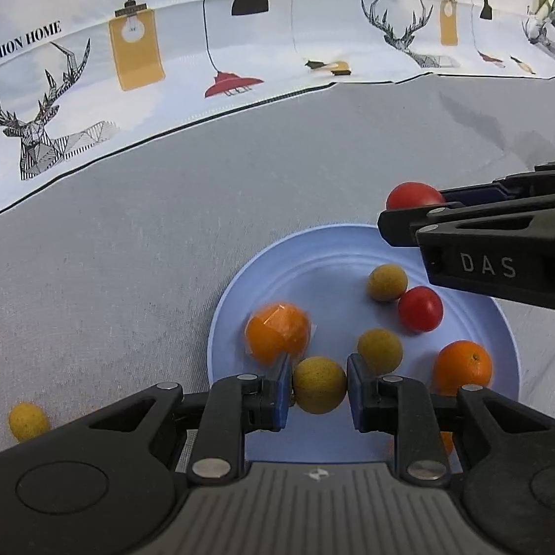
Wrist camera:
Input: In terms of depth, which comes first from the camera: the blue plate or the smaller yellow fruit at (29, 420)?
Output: the smaller yellow fruit
